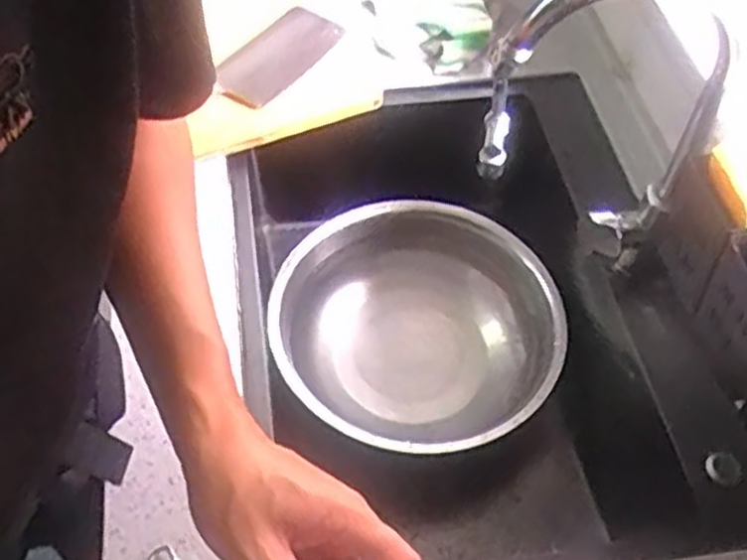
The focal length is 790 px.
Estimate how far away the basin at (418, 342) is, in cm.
91.7
